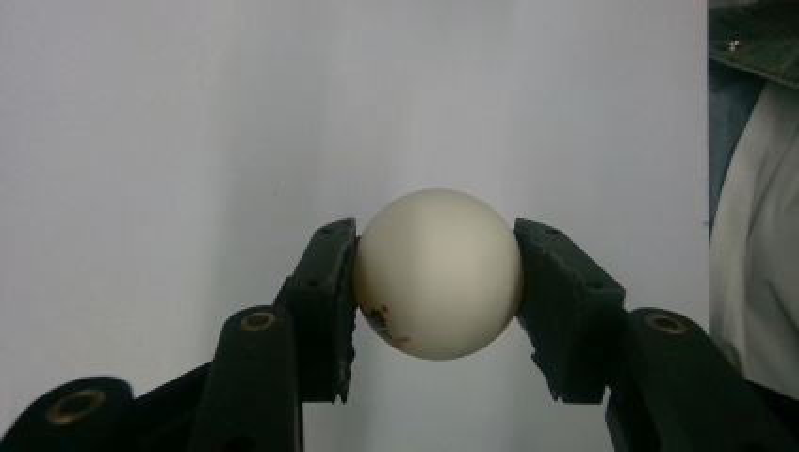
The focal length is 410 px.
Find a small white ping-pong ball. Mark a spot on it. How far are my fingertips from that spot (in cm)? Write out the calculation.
Where the fingertips would meet: at (434, 253), depth ≈ 11.4 cm
Small white ping-pong ball: at (436, 274), depth ≈ 7.4 cm
Ahead = object depth − fingertip depth = 7.4 − 11.4 = -4.0 cm
Right of the fingertips ≈ -0.3 cm
Down from the fingertips ≈ 0.1 cm
Distance = √(ahead² + right² + down²) = √((-4.0)² + (-0.3)² + 0.1²) = 4.0 cm
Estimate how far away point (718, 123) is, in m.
0.275
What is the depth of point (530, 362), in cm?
23.8
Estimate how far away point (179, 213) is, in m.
0.270
